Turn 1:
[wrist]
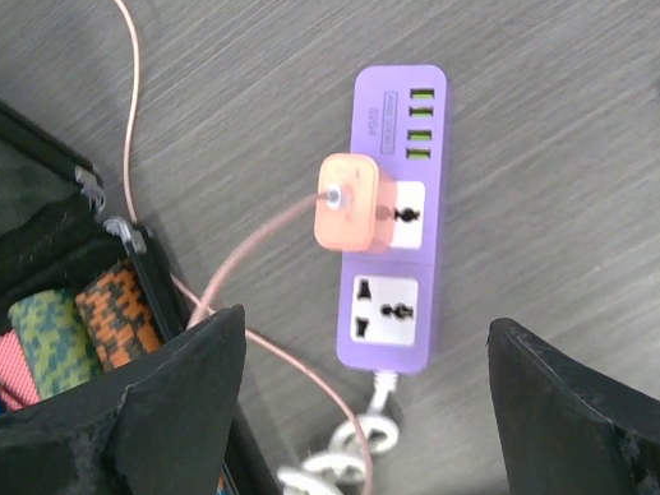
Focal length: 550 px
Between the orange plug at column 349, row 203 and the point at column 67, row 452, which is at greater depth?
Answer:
It would be the orange plug at column 349, row 203.
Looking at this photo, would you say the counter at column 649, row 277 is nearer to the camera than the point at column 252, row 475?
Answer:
yes
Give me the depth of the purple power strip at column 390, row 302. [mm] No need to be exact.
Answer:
Somewhere near 280 millimeters.
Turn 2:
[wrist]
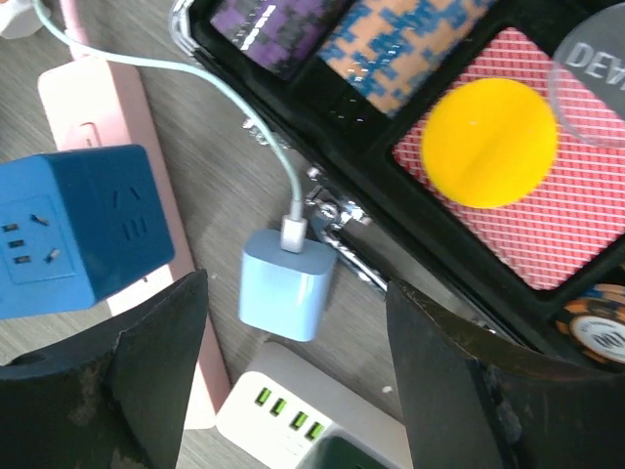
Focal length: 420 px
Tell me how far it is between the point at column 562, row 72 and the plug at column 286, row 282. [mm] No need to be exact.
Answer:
It's about 137 millimeters.
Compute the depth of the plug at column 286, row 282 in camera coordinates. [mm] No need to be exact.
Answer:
Roughly 192 millimeters from the viewpoint.
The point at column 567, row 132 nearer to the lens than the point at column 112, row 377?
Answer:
no
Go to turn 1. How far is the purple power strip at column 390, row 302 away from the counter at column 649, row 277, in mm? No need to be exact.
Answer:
That's roughly 134 millimeters.
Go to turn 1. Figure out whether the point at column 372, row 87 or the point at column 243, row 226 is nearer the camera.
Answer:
The point at column 372, row 87 sits closer.
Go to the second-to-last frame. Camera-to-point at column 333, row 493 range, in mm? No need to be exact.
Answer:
The point at column 333, row 493 sits about 272 millimeters away.
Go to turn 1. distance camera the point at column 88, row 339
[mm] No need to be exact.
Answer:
Somewhere near 335 millimeters.
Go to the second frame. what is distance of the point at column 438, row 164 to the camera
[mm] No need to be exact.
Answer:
171 millimeters, roughly.
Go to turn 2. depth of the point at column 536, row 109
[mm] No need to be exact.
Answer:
Somewhere near 158 millimeters.
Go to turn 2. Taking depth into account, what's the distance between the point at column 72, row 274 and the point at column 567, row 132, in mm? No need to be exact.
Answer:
193 millimeters or so.
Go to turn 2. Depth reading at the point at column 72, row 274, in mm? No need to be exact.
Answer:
Estimated at 153 millimeters.
